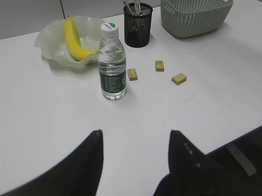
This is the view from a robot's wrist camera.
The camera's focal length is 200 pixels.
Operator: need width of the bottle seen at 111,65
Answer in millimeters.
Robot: 55
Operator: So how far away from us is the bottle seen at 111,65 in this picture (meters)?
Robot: 0.380
